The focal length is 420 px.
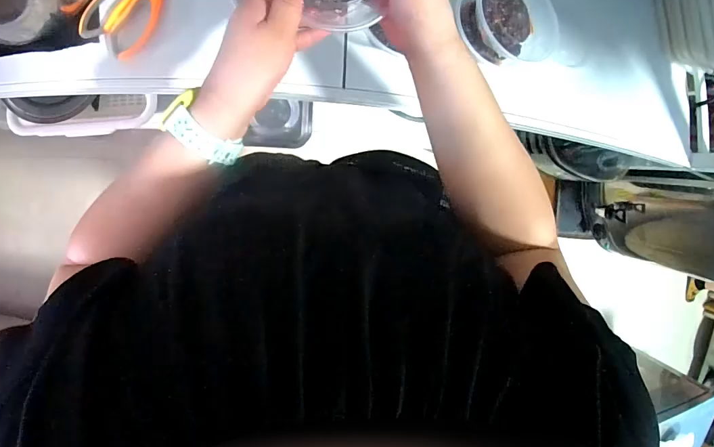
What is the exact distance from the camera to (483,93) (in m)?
0.327

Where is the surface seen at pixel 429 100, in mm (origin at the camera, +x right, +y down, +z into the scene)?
(66, -105, 349)

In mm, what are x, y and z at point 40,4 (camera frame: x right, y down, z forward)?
(-371, -275, 346)

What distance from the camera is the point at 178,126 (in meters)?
0.294

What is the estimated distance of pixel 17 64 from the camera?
0.379 m

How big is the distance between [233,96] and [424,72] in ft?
0.520

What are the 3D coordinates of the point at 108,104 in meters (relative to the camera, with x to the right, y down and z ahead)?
(-0.536, -0.267, 0.770)

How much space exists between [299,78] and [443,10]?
8.15 inches

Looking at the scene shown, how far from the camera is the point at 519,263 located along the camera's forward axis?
338 millimetres

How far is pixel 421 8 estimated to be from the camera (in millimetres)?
293

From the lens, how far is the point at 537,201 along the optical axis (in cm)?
36.0

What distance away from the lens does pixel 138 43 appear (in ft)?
1.314

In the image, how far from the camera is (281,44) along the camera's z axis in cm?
28.7

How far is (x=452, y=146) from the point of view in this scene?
0.355 meters
